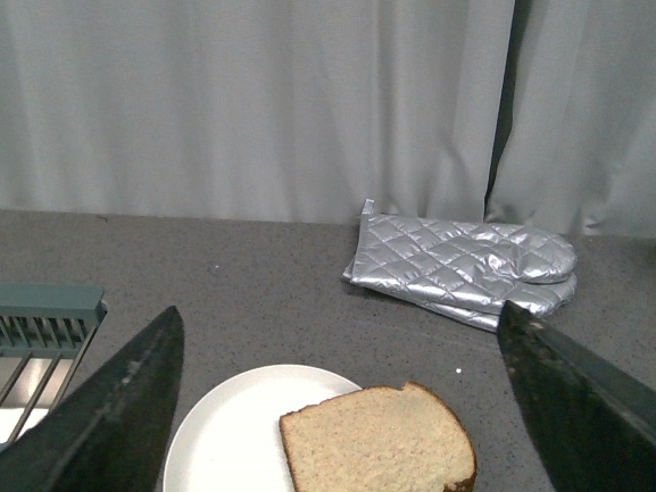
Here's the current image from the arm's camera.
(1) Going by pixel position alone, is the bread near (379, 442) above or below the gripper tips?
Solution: below
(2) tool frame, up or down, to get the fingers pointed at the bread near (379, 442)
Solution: down
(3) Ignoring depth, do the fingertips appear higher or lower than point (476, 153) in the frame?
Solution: lower
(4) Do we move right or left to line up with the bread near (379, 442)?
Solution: right
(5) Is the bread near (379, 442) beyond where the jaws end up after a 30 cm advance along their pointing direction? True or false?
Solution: false
